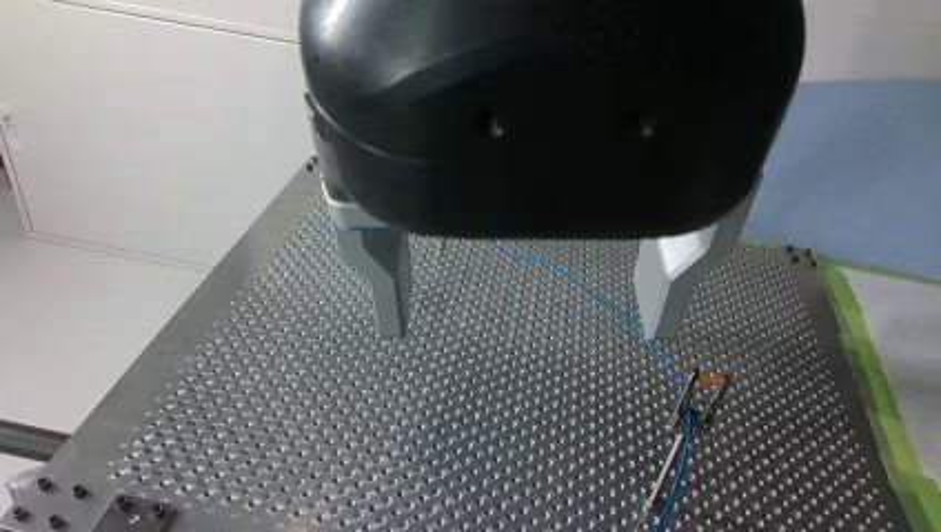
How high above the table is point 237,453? It's 0.0 centimeters up.
